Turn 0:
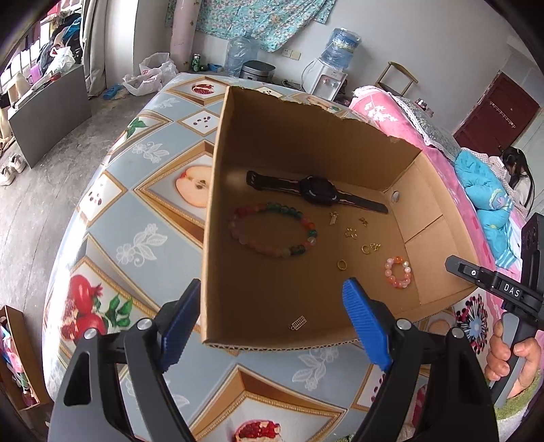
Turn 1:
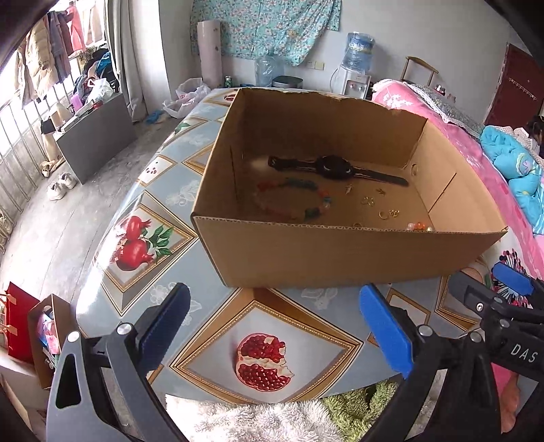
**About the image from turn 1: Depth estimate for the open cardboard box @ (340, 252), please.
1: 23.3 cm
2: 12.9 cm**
2

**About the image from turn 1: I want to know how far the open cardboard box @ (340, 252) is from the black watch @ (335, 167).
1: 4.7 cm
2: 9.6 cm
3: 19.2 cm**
3

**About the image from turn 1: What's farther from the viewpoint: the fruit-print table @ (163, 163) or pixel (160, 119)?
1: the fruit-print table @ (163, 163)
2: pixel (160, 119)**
2

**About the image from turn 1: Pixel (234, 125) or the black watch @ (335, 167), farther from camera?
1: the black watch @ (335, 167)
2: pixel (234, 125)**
1

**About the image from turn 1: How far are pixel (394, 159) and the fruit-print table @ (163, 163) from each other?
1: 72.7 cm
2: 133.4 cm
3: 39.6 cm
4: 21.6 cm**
3

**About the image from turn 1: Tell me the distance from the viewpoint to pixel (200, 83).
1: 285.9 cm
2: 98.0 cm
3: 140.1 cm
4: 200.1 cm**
3

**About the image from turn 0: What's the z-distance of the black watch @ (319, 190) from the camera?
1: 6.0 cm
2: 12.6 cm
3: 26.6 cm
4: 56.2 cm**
3

